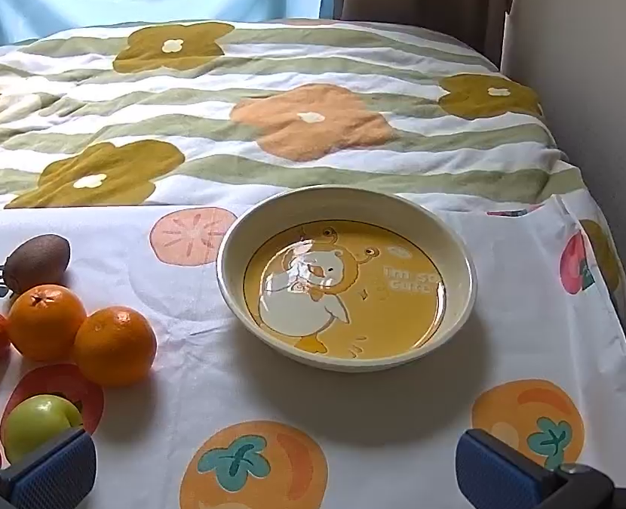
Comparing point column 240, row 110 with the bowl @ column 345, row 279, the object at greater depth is point column 240, row 110.
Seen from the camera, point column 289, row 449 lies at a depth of 34.4 centimetres.
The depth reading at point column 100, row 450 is 33.2 centimetres.
